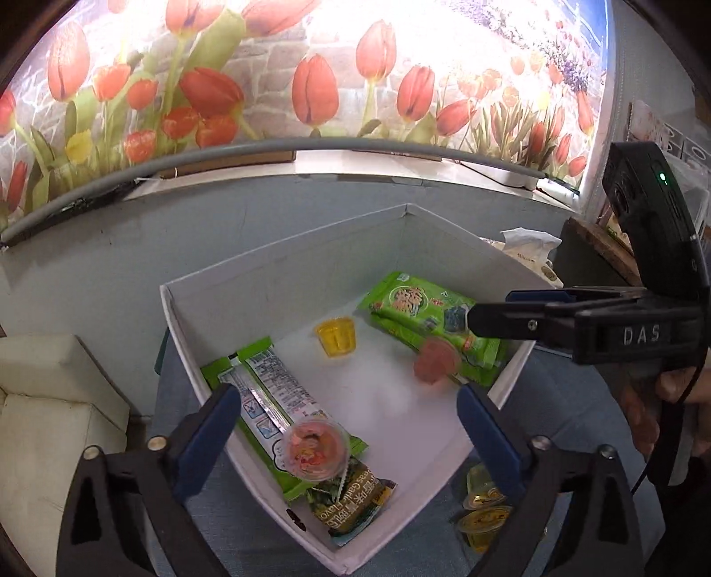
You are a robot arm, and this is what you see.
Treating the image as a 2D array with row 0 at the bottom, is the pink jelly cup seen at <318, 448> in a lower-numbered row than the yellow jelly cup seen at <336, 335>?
Yes.
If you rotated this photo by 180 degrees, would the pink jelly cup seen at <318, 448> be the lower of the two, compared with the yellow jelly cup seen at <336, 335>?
No.
